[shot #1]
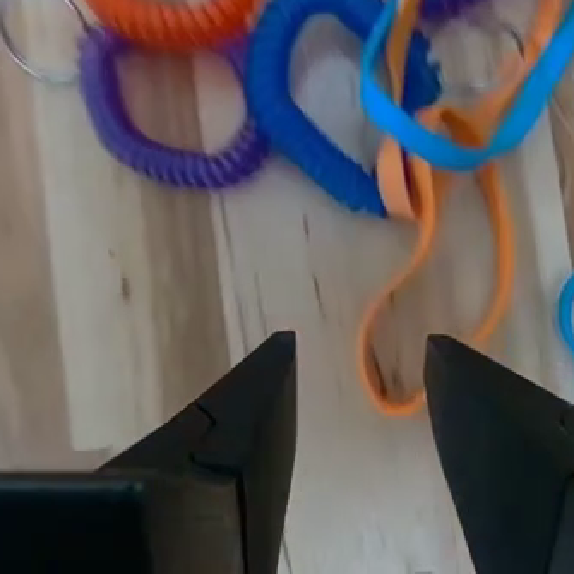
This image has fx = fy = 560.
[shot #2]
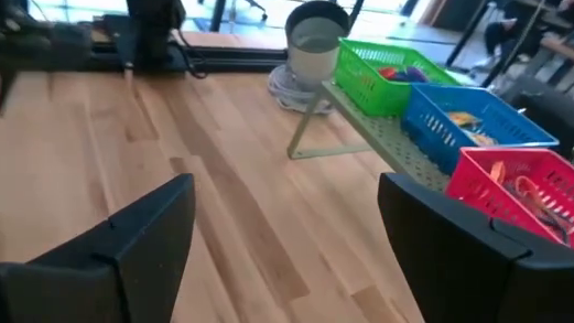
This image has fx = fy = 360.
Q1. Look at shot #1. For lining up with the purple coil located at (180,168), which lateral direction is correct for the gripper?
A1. Left

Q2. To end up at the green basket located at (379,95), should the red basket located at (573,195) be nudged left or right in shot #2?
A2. Left

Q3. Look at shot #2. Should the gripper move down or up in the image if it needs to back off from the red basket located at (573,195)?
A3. Up

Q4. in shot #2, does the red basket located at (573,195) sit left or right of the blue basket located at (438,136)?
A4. Right

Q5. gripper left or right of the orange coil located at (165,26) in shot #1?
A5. Right

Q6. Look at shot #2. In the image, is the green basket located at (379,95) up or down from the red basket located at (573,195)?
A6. Up

